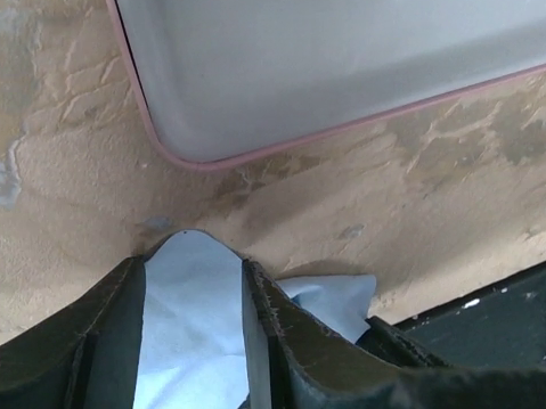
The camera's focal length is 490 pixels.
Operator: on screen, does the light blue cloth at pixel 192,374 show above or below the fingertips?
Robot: below
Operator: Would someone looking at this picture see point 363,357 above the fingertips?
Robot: no
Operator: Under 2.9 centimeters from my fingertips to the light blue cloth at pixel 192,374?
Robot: no
